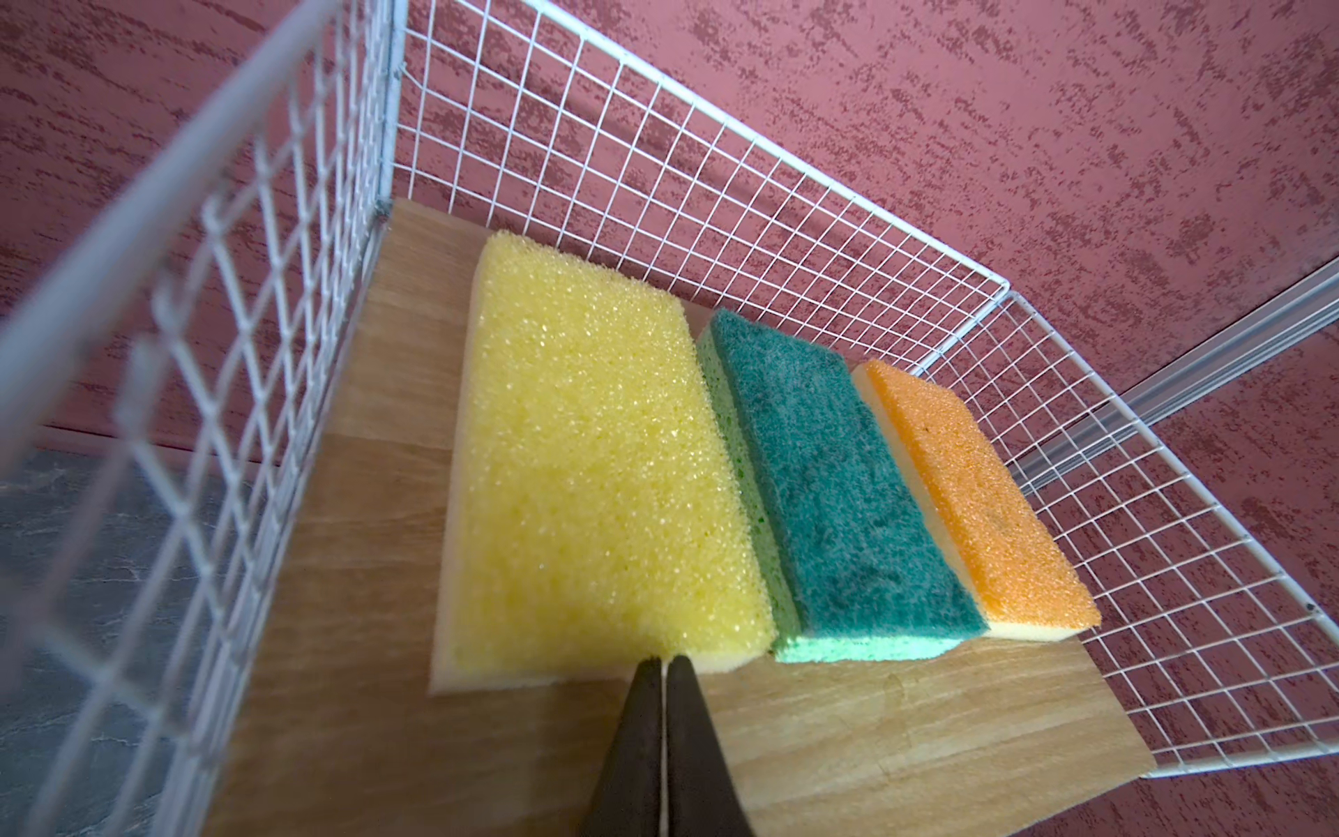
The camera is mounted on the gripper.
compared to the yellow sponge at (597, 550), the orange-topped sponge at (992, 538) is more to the right in this shot.
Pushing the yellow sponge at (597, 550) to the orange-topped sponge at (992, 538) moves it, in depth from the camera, farther
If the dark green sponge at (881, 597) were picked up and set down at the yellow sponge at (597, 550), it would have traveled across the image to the left.
